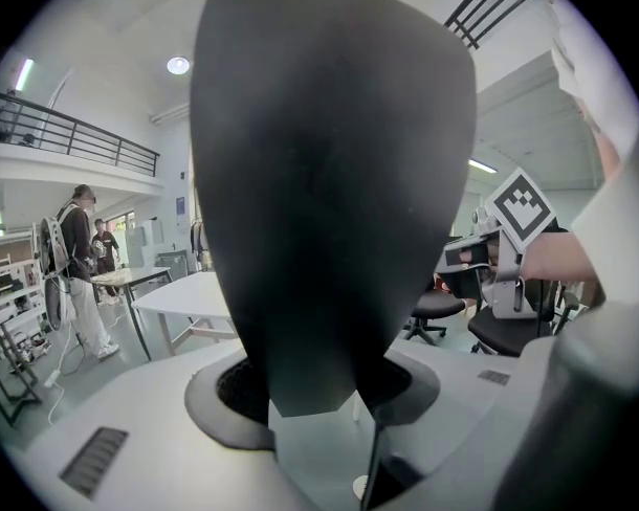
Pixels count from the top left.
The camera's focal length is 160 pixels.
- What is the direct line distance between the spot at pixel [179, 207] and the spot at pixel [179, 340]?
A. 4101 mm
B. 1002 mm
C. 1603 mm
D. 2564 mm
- A
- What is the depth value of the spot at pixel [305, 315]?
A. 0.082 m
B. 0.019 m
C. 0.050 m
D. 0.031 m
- C
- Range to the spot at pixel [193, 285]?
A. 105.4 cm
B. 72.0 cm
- B
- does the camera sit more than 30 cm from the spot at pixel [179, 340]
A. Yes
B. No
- A
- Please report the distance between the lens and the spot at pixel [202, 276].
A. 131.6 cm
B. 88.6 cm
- B
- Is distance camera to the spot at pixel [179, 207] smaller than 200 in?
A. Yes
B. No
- A
